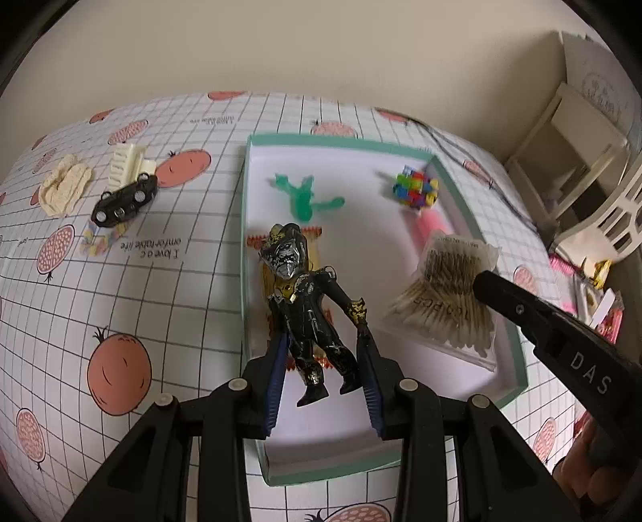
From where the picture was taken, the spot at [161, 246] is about 181 millimetres away.
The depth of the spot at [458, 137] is 382 millimetres.
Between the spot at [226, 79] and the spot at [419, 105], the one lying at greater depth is the spot at [419, 105].
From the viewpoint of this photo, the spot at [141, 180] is 168 millimetres away.
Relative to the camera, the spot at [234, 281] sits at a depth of 181 millimetres.
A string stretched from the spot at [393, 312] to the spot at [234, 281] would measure 119 millimetres.
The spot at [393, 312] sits 158 millimetres from the camera.
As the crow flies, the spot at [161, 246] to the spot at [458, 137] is 526 millimetres.
